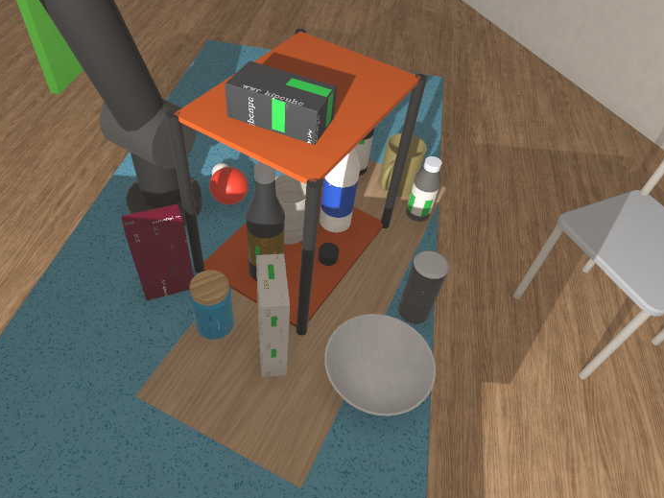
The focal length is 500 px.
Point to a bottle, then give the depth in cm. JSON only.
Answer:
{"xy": [424, 190], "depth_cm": 93.8}

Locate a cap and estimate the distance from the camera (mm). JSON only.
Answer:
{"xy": [328, 253], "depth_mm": 887}

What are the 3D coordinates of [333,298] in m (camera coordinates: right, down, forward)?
(0.002, 0.085, 0.861)

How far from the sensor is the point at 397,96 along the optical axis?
0.704 metres

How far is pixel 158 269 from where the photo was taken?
779 mm

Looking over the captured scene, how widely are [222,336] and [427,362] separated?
1.035 feet

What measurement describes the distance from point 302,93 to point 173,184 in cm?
38.5

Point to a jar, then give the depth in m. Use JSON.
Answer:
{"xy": [211, 304], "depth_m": 0.716}

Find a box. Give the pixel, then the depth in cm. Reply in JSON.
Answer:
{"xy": [159, 250], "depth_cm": 75.0}

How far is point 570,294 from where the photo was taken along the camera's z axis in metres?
2.140

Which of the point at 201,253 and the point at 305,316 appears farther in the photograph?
the point at 201,253

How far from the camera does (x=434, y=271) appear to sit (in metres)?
0.748

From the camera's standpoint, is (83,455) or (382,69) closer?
(83,455)

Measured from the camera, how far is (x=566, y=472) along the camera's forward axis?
1.659 metres

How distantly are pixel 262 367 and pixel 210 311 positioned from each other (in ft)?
0.361

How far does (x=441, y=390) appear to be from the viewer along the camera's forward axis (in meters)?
1.803

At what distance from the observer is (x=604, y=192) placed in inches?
101.99

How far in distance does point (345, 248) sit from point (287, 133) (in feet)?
1.140

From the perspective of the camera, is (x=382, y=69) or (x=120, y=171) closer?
(x=382, y=69)

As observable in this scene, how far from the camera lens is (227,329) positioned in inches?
30.83

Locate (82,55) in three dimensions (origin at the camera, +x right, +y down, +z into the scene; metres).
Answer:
(-0.325, -0.252, 0.642)
